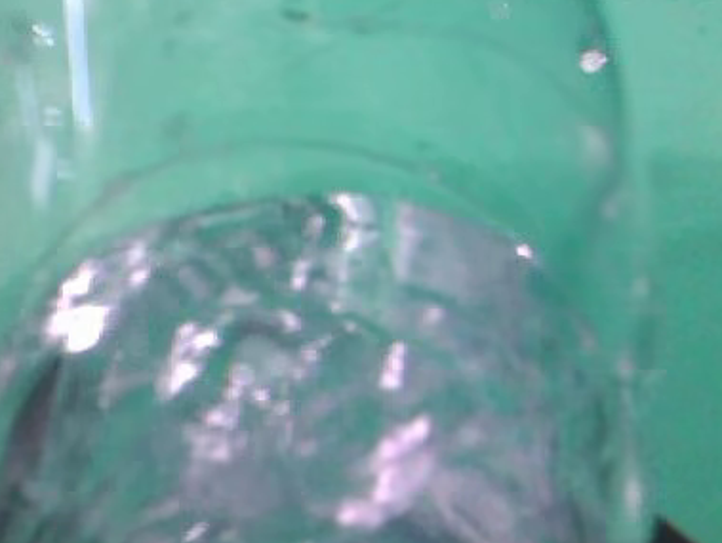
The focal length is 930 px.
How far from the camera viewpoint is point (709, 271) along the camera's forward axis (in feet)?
0.86

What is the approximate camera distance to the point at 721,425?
0.22 meters

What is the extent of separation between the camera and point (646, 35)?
380mm

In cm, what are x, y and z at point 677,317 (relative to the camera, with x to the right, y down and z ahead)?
(8.1, 1.1, 24.8)

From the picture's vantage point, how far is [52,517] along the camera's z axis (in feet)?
0.29

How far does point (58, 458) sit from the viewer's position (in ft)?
0.32

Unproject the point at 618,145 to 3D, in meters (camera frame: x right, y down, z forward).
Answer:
(0.084, -0.042, 0.311)

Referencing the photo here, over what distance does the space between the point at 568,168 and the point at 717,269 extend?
6.0 centimetres

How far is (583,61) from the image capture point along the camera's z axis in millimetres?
361

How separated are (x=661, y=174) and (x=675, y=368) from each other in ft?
0.29

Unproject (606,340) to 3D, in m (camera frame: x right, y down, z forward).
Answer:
(0.061, 0.017, 0.241)

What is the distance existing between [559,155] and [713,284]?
0.07m

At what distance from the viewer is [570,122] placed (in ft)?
1.06

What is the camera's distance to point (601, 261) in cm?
26.5

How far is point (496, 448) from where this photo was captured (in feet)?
0.35
